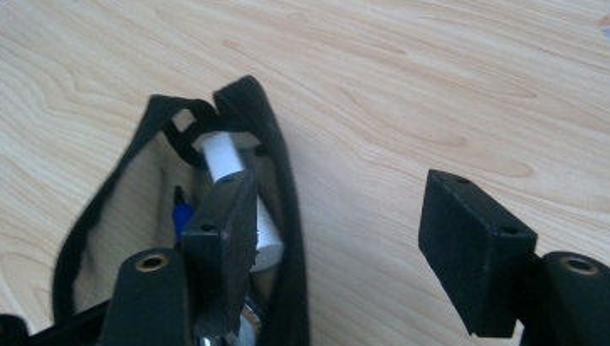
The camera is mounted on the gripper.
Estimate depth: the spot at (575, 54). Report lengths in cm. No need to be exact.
27cm.

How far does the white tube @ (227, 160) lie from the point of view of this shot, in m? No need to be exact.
0.22m.

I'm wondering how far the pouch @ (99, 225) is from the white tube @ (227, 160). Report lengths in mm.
81mm.

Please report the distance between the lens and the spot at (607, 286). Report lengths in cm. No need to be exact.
6cm.

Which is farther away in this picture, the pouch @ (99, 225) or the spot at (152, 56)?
The spot at (152, 56).

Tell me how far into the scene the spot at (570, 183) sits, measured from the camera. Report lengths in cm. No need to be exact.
22cm.

